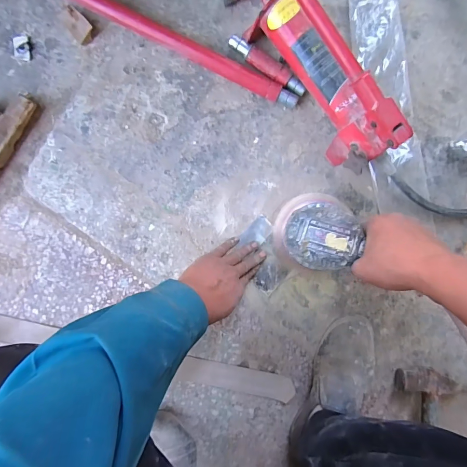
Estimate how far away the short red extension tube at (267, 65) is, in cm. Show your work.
Endpoints: (228, 39), (306, 92)
Real span ≈ 16.1 cm
Span in the image = sqrt((306 - 228)^2 + (92 - 39)^2) = 94 px
Focal length ≈ 330 px
Depth = focal length * real span / span in the image = 330 * 16.1 / 94 = 56.5 cm
